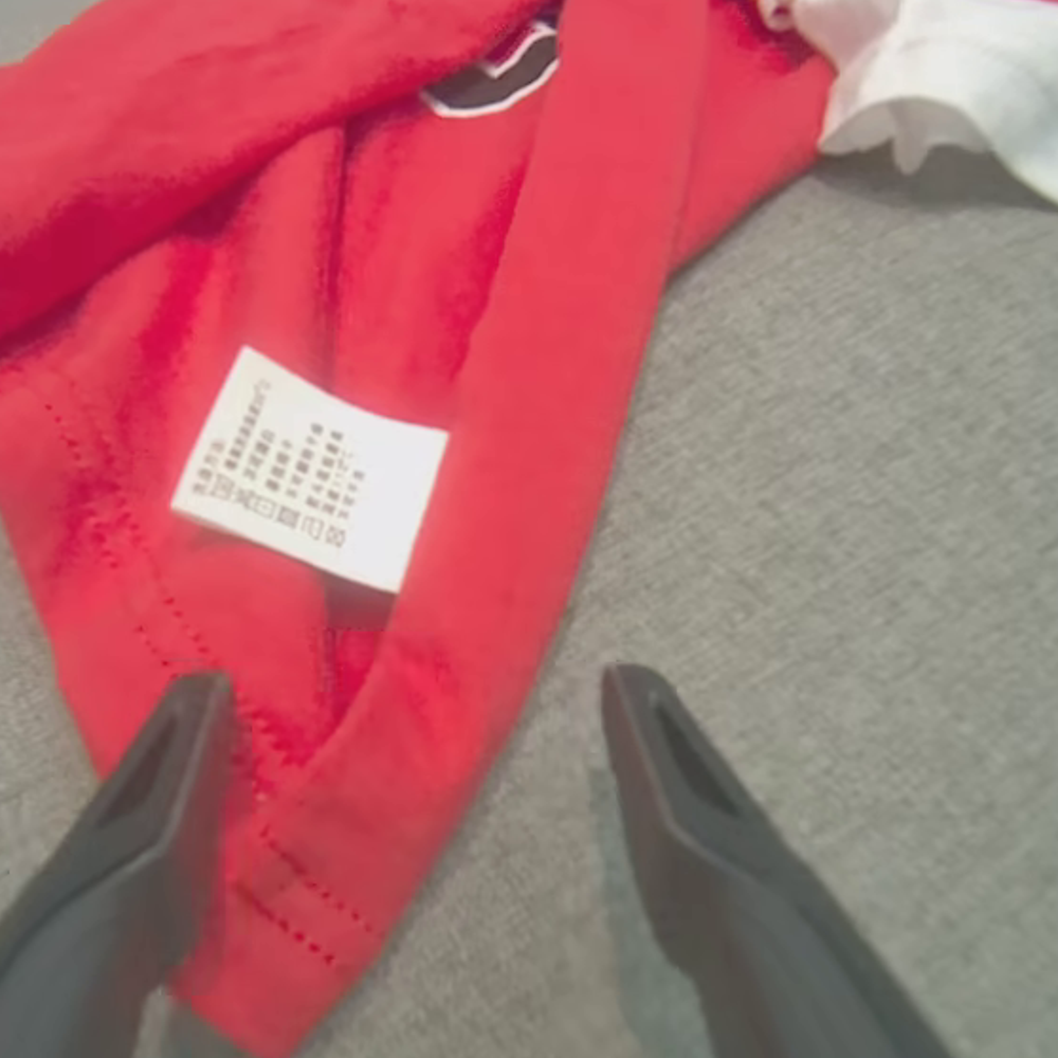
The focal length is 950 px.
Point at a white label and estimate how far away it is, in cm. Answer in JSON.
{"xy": [311, 474], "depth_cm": 13.2}
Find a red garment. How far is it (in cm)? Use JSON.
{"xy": [152, 200], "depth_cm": 15.5}
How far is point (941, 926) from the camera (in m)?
0.111
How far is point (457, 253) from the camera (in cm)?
16.2
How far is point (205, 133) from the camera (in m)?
0.161
